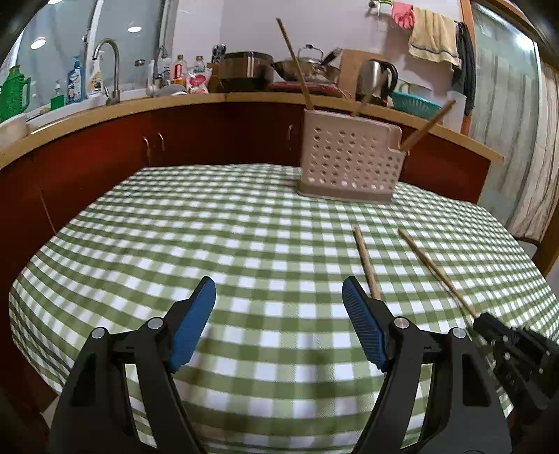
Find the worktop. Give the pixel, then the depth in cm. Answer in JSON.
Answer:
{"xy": [244, 227], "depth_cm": 27.8}

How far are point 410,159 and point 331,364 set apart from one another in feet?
2.31

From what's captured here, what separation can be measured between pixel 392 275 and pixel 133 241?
1.043ft

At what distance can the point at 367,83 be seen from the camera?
70.4 centimetres

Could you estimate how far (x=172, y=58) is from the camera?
81.8 centimetres

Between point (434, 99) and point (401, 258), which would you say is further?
point (434, 99)

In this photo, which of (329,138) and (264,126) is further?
(264,126)

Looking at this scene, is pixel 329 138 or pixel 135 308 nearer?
pixel 135 308

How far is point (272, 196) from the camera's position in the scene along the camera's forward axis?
0.36 m

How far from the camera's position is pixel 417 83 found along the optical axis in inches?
32.05

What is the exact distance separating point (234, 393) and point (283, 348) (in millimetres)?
52

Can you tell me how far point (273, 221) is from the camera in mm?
296

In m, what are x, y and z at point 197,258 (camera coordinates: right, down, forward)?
(-0.088, 0.035, 0.220)

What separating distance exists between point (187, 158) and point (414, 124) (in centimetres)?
80.6

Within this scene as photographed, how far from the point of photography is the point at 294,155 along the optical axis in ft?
2.62

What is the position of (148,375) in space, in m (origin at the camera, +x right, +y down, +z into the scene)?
(-0.041, 0.046, 0.045)

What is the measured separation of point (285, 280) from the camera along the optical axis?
0.20 metres

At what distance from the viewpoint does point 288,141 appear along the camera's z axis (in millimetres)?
781
